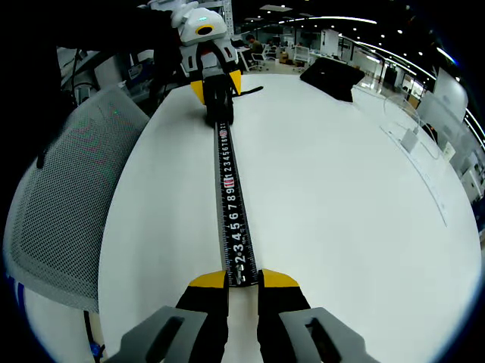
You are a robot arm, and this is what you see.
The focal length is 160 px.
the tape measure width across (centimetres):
2.5
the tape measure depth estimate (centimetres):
11.5
